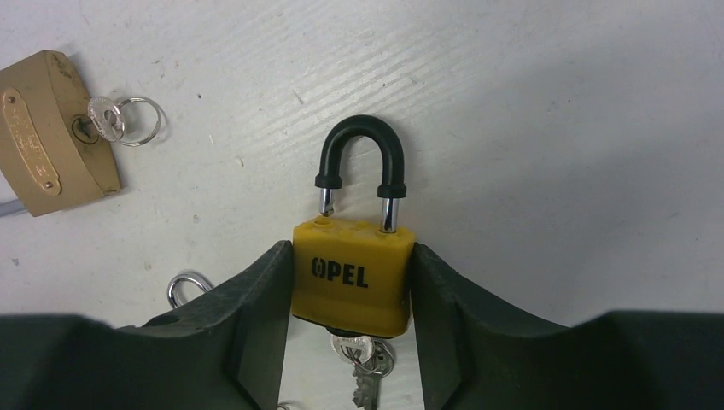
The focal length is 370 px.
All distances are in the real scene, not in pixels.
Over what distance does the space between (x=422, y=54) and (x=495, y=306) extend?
0.091m

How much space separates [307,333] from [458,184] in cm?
9.9

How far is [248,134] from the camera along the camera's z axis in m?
0.157

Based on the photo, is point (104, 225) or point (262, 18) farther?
point (104, 225)

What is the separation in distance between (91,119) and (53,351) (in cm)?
16.8

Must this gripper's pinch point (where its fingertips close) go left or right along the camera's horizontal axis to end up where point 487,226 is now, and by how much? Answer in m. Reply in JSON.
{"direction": "right", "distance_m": 0.052}

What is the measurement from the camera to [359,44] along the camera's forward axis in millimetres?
136

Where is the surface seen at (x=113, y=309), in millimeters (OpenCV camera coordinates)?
(-137, 58, 204)

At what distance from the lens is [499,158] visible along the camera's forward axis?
13.5 cm

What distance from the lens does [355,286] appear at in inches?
5.07

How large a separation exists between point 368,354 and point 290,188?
0.263 ft

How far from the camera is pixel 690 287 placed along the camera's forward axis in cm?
13.0

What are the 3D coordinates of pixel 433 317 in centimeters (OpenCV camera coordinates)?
(1.9, 2.9, 9.6)

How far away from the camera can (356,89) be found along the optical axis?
0.462 feet

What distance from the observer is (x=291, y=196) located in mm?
159

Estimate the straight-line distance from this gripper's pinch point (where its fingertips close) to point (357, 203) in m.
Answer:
0.019

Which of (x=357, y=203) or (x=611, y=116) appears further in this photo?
(x=357, y=203)

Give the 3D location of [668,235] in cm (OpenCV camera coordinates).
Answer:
(10.8, 1.1, 12.8)

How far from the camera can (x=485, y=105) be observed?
0.431 ft

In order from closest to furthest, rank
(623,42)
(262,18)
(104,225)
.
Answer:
1. (623,42)
2. (262,18)
3. (104,225)

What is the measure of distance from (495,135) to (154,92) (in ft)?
0.476

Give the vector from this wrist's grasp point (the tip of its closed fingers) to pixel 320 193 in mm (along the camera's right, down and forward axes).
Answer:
(-13, -23, 6)

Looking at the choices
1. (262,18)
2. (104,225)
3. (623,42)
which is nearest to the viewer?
(623,42)

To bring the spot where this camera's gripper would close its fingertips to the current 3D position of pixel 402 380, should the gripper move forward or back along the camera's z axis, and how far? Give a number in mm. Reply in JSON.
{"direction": "forward", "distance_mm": 21}

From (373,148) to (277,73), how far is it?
4.9 centimetres

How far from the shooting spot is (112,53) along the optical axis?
0.533ft
